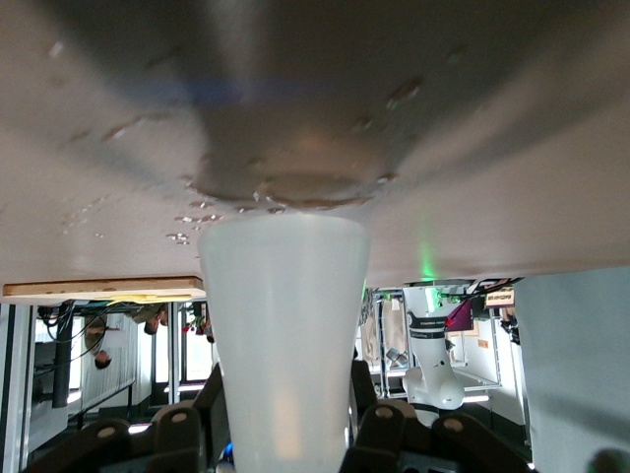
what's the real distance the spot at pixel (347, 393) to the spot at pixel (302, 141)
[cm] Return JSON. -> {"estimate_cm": 8.3}
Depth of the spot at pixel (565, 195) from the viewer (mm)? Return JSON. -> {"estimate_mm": 180}
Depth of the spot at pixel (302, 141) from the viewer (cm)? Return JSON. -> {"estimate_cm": 10.5}
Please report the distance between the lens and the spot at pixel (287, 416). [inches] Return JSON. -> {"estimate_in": 4.5}
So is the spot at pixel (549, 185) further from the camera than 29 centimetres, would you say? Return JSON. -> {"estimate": false}
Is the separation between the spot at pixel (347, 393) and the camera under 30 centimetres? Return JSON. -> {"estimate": true}
